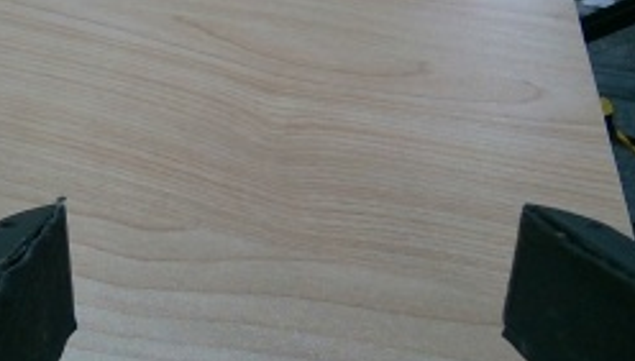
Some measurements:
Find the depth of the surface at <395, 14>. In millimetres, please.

238

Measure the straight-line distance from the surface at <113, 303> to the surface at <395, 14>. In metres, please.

0.17

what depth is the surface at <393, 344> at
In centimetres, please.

14

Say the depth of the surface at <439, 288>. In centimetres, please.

16

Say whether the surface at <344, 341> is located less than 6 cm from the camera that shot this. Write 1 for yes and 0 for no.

0

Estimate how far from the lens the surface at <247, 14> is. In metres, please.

0.22

